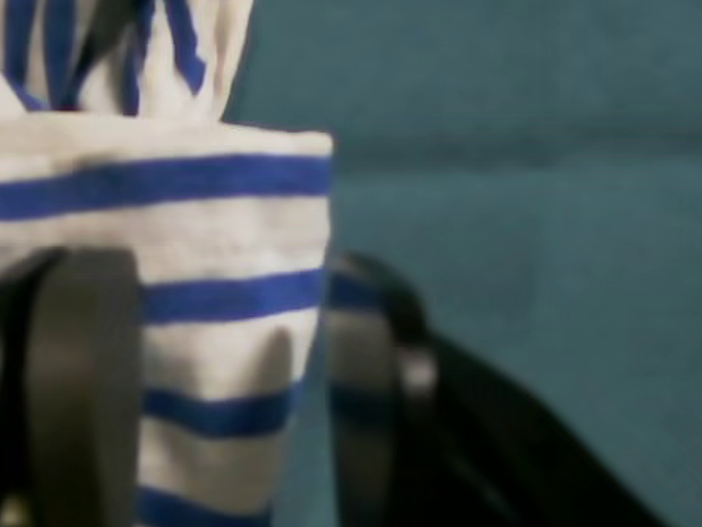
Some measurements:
How far away does point (x=82, y=433) sit from the point where this was shot?
=> 3.2 inches
What is the Euclidean distance between point (x=469, y=40) and point (x=548, y=175)?
=> 1.2 inches
Report the depth value at point (x=302, y=512).
=> 6.8 inches
Tell me how far into the scene point (x=639, y=458) sits, measured from the camera.
=> 6.9 inches
How far would I have to move to get from point (x=513, y=5) to point (x=639, y=458) in a straight line?
=> 3.6 inches
Range to point (x=469, y=40)?
=> 7.2 inches
